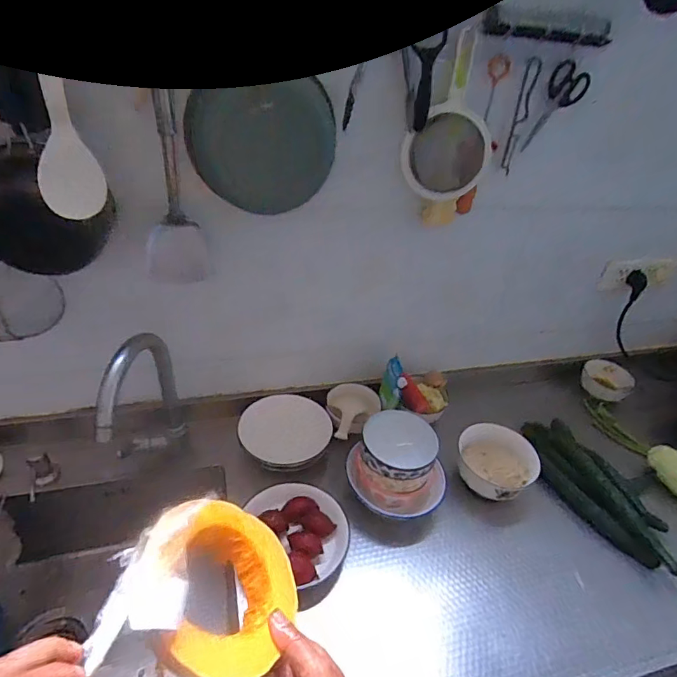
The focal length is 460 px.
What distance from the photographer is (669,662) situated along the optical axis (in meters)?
0.677

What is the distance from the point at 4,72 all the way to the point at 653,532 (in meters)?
1.134

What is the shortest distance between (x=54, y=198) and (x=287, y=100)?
0.303 meters

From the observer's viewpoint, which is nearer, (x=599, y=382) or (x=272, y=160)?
(x=272, y=160)

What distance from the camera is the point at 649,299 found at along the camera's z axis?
57.60 inches

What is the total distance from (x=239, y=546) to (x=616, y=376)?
1.050 meters

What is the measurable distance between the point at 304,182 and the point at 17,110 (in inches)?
13.77

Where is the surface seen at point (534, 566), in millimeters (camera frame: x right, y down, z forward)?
(328, 381, 774)

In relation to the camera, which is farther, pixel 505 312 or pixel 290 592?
pixel 505 312

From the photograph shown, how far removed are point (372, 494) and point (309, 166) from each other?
0.533 meters

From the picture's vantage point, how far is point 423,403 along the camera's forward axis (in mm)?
944

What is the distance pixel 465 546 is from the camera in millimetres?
790

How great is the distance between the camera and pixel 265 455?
86.0 centimetres

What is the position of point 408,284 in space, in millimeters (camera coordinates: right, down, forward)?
(142, -109, 938)

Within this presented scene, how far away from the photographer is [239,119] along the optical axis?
590mm

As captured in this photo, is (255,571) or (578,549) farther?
(578,549)

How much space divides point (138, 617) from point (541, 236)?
3.413 ft

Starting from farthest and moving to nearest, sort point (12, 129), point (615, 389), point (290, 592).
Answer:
point (615, 389) > point (12, 129) > point (290, 592)

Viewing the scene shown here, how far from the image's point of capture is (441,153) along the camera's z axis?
2.365 ft

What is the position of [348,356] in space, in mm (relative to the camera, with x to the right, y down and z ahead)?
(20, 38, 984)

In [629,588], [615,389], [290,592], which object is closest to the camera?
[290,592]

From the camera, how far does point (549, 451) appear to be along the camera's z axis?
0.922m

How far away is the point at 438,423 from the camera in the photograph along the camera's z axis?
3.391 ft
